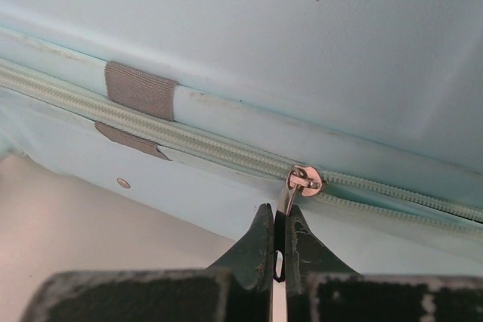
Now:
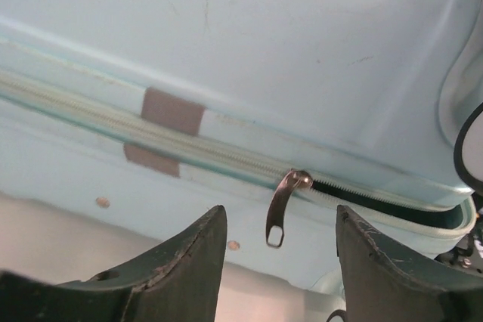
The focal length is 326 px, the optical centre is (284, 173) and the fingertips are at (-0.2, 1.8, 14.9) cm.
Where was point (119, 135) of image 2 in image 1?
[88, 116]
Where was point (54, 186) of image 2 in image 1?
[79, 165]
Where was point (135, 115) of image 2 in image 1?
[100, 95]
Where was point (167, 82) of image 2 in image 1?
[131, 53]
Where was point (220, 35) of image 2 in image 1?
out of view
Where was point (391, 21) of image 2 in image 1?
out of view
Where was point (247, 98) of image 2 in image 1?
[233, 68]
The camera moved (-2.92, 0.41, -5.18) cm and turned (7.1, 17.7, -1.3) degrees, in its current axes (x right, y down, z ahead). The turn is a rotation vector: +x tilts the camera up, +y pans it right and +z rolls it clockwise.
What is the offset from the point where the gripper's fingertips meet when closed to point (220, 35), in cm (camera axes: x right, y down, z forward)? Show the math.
In image 1: out of view, so can't triangulate
Estimated depth: about 15.8 cm
Right of the camera = (x - centre x) * depth / focal length = (220 - 284) * 15.8 / 326 = -3.1 cm
Down from the camera = (y - centre y) * depth / focal length = (35 - 173) * 15.8 / 326 = -6.7 cm
Offset = (right, down, depth) - fingertips = (-3.1, -6.7, 15.8) - (-0.2, 1.8, 14.9) = (-2.9, -8.5, 0.9) cm
Would closing now pinch that exact spot? no
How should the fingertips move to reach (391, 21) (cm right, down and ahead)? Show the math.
In image 1: out of view, so can't triangulate
Estimated depth: about 15.3 cm
Right of the camera = (x - centre x) * depth / focal length = (391 - 284) * 15.3 / 326 = 5.0 cm
Down from the camera = (y - centre y) * depth / focal length = (21 - 173) * 15.3 / 326 = -7.1 cm
Offset = (right, down, depth) - fingertips = (5.0, -7.1, 15.3) - (-0.2, 1.8, 14.9) = (5.2, -8.9, 0.4) cm
Would closing now pinch that exact spot? no
